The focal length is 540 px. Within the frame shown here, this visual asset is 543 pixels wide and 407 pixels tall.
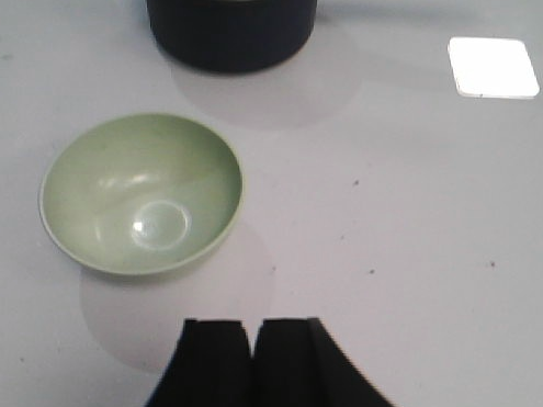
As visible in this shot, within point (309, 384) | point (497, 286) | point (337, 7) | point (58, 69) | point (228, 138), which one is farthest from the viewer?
point (337, 7)

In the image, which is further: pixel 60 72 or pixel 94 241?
pixel 60 72

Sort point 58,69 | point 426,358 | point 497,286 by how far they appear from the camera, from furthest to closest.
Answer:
point 58,69 → point 497,286 → point 426,358

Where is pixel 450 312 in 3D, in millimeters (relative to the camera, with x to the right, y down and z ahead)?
(122, 75, 379)

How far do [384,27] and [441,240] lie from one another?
242 millimetres

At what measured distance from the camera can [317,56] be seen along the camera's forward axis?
519 millimetres

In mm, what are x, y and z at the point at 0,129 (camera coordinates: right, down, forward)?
(-227, -62, 446)

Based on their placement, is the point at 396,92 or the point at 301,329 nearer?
the point at 301,329

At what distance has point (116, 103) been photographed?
1.548 feet

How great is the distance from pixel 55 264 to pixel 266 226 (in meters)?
0.156

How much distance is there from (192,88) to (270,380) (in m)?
0.421

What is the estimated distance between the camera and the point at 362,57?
0.521 m

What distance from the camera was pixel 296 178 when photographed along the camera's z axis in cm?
43.6

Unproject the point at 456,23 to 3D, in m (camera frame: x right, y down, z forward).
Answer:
(0.183, -0.178, 0.554)

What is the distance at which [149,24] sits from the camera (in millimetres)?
532

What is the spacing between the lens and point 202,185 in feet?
1.358

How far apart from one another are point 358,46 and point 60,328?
0.368 metres

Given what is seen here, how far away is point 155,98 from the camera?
47.8cm

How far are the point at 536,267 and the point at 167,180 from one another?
11.12 inches

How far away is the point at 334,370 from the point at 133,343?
28.5 centimetres

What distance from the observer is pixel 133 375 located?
0.341 m

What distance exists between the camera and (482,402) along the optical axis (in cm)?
34.6
